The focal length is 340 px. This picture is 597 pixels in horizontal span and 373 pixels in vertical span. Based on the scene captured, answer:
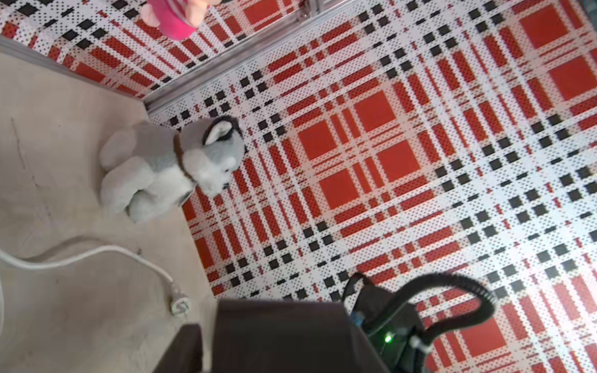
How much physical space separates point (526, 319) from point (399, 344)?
0.549m

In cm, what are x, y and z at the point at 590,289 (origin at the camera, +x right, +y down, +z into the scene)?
(55.7, 17.9, 74.0)

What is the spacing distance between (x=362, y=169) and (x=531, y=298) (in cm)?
40.0

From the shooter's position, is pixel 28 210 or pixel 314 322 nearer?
pixel 314 322

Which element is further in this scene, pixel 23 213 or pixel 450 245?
pixel 450 245

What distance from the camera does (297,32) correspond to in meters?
0.780

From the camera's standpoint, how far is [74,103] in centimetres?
52.4

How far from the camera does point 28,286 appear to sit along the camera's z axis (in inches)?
14.04

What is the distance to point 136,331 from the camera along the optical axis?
1.613ft

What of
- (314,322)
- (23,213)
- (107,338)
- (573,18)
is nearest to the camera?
(314,322)

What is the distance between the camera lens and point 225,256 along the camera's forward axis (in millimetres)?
827

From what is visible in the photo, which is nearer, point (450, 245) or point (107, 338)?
point (107, 338)

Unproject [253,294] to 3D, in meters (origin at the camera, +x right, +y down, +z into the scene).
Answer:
(-0.108, 0.230, 0.821)

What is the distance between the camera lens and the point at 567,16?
2.395 ft

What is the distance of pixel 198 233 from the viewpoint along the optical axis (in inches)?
32.94

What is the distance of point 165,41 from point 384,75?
18.99 inches

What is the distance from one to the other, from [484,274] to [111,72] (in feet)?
2.817

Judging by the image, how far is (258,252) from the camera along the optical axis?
0.817 metres

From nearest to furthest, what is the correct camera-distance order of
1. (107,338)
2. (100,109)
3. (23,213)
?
1. (23,213)
2. (107,338)
3. (100,109)

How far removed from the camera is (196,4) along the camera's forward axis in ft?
1.378

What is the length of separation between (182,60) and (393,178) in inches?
21.02

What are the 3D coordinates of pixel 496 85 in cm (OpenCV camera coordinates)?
(41.5, -20.4, 74.9)

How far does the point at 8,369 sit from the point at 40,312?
0.057 meters
